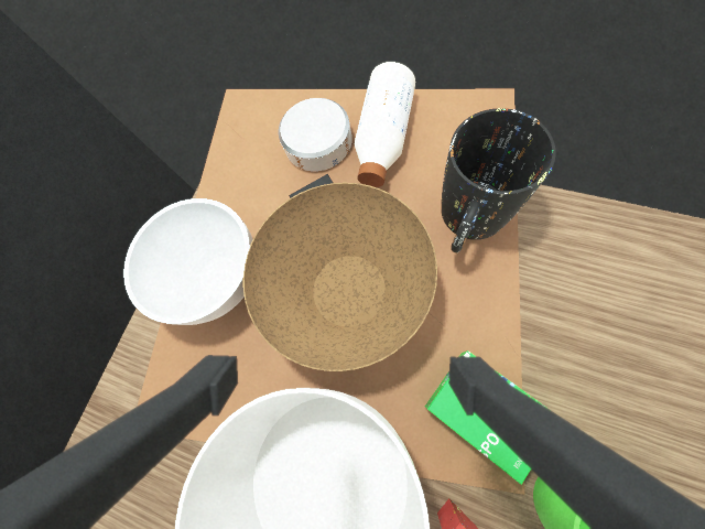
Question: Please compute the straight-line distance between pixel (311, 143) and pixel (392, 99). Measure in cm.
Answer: around 10 centimetres

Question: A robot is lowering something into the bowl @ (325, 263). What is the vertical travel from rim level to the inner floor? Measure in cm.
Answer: around 8 centimetres

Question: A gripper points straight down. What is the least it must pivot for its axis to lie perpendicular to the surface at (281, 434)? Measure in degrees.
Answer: around 0 deg

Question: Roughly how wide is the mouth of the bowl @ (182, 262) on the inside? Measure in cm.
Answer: around 12 centimetres

